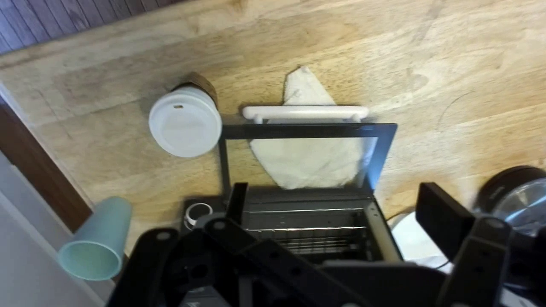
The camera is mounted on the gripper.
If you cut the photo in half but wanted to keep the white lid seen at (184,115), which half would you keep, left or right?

left

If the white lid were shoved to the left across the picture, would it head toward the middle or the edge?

the edge

